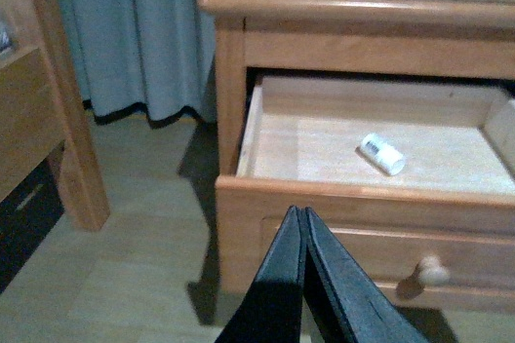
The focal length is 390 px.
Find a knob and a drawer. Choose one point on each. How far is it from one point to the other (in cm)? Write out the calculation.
Knob: at (432, 273), depth ≈ 31.3 cm
Drawer: at (400, 217), depth ≈ 29.9 cm
Difference in the image plane ≈ 5.7 cm
Depth difference = 31.3 - 29.9 = 1.4 cm
Total distance = sqrt(difference in the image plane^2 + depth difference^2) = sqrt(5.7^2 + 1.4^2) = 5.9 cm
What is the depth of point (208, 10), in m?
0.46
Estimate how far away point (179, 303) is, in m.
0.65
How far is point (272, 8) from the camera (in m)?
0.45
